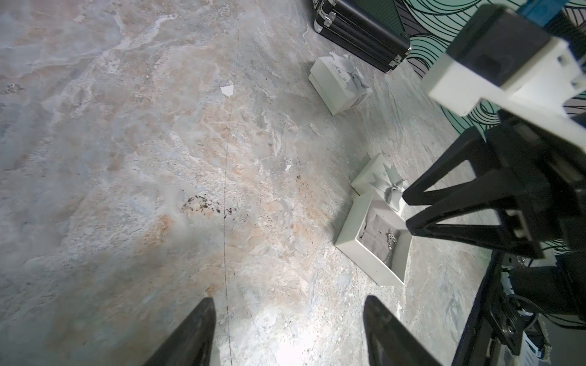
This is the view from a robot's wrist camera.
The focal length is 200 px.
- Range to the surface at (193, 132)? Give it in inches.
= 8.1
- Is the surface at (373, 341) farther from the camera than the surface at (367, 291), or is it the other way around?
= surface at (367, 291)
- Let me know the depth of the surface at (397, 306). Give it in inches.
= 9.4
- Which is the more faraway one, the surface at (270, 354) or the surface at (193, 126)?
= surface at (193, 126)
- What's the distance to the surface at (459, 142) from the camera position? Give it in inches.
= 7.1
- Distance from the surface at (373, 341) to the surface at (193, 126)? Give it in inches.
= 8.5
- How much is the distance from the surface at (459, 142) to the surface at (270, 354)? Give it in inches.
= 9.2
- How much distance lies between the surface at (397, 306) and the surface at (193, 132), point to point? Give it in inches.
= 11.4
